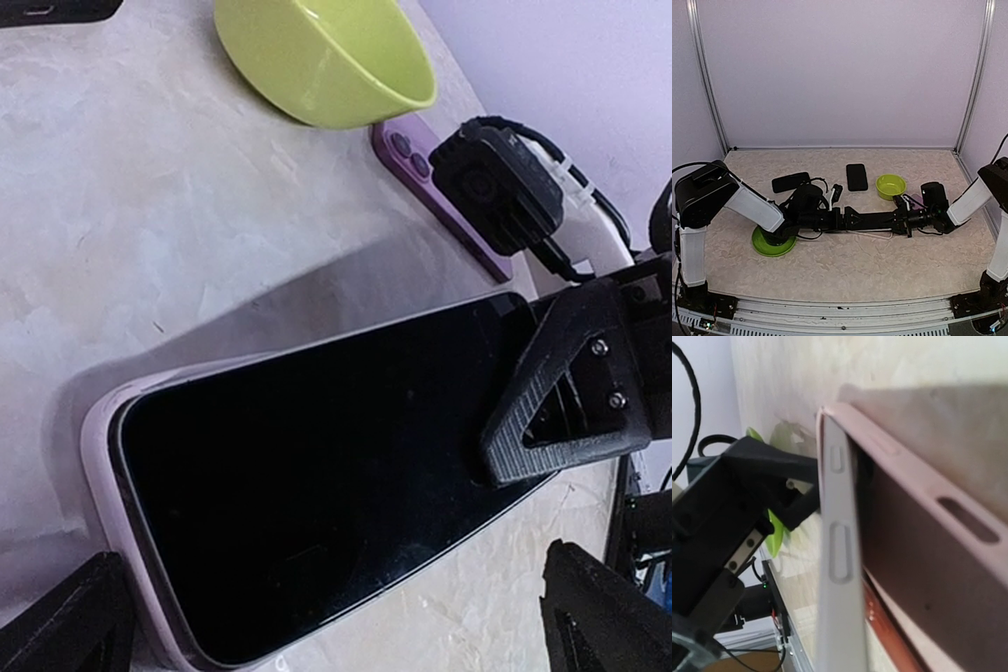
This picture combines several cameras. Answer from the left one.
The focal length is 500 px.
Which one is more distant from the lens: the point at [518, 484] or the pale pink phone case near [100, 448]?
point at [518, 484]
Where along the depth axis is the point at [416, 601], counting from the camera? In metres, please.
0.168
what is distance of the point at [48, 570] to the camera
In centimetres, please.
8.5
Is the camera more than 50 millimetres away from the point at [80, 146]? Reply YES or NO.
YES
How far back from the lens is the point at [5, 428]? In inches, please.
3.5
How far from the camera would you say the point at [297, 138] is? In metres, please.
0.202
